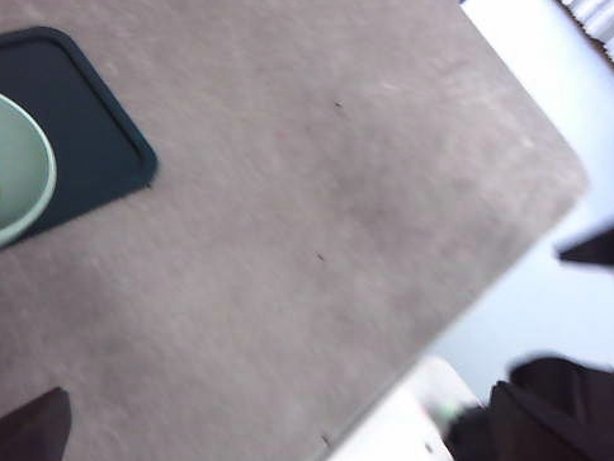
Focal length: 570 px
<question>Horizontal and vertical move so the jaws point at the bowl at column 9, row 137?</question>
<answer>left by 19.0 centimetres / up by 1.2 centimetres</answer>
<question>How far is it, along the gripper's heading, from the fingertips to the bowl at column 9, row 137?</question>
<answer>30.1 centimetres</answer>
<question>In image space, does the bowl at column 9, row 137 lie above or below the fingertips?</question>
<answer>above</answer>
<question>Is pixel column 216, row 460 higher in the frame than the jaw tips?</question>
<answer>no</answer>
